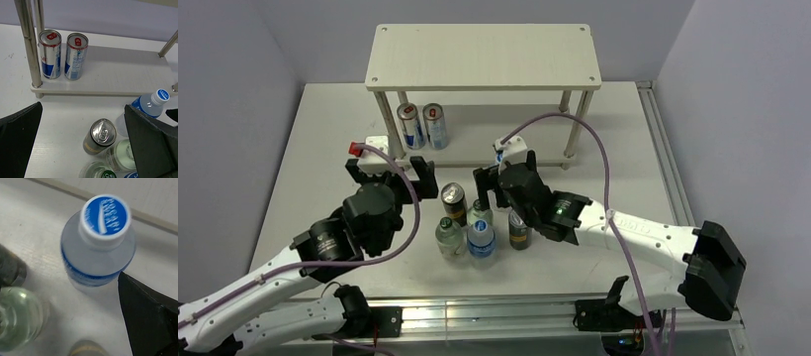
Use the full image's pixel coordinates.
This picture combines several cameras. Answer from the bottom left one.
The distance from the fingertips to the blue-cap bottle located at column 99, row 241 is 4.7 cm.
